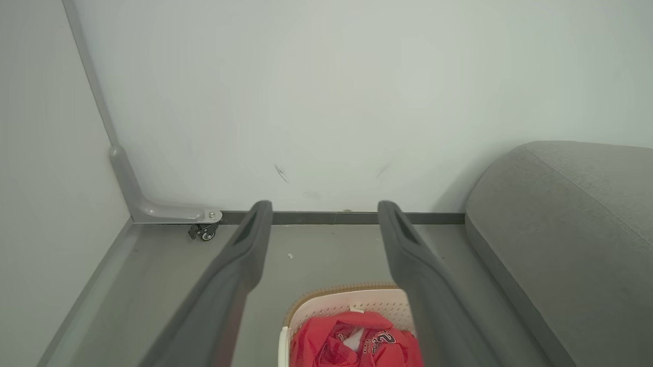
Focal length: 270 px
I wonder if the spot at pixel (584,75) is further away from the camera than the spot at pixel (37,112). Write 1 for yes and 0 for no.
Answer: 1
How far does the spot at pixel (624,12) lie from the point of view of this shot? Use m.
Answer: 0.484
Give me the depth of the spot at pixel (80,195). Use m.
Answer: 0.472
